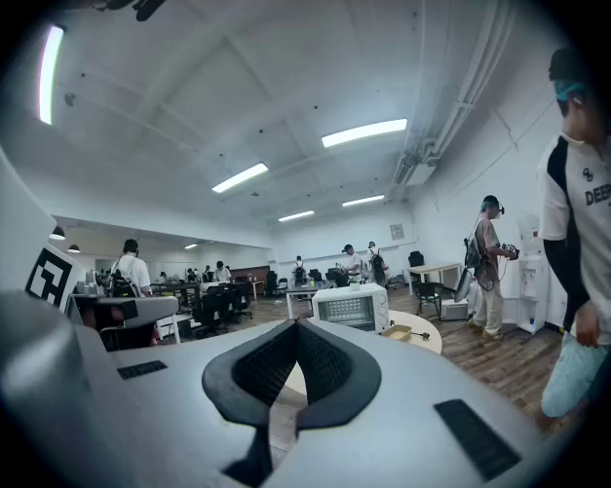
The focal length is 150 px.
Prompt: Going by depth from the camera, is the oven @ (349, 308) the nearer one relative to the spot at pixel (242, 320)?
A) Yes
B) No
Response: A

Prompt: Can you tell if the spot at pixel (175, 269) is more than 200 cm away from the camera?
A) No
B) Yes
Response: B

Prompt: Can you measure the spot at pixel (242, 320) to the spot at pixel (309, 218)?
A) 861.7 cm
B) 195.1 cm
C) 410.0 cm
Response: C

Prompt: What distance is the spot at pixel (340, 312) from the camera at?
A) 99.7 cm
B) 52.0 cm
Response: A

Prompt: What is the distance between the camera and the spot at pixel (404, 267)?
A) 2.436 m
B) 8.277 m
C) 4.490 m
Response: C

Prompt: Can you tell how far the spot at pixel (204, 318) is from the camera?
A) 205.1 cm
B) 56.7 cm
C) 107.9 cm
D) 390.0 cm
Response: A

